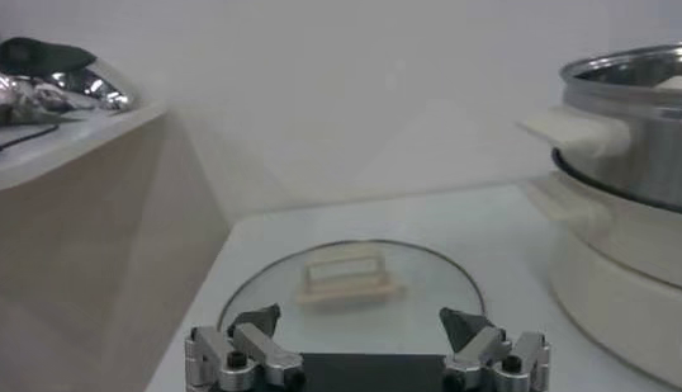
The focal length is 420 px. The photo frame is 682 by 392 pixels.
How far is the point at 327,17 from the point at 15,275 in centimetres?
74.0

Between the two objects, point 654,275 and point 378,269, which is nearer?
point 654,275

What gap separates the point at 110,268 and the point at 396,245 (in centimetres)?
55.2

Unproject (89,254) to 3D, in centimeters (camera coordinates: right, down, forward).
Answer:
(-46.1, 10.7, 76.1)

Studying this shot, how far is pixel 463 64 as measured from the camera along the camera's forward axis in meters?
0.624

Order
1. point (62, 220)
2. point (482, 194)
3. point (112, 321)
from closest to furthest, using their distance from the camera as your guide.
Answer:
point (482, 194) < point (62, 220) < point (112, 321)

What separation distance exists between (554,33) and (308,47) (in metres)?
0.357

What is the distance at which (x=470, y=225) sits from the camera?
0.579 metres

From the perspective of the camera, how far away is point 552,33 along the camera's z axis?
1.981ft

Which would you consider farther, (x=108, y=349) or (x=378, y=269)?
(x=108, y=349)

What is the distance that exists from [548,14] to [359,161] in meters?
0.345

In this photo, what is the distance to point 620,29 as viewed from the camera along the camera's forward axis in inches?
23.54

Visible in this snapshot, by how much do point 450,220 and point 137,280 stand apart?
0.585 m

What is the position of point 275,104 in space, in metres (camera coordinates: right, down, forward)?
(-0.101, -0.141, 0.654)

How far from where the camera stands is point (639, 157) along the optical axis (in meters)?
0.267

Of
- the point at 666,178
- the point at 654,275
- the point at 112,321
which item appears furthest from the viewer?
the point at 112,321

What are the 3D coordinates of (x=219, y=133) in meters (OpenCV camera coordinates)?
(-0.194, -0.099, 0.673)

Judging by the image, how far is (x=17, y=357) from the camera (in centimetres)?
85.9

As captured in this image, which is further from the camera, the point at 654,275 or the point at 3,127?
the point at 3,127

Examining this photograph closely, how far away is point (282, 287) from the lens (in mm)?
493

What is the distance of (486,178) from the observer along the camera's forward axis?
69.0cm

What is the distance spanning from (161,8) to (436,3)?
39.2 centimetres

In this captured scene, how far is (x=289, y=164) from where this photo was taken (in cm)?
68.9
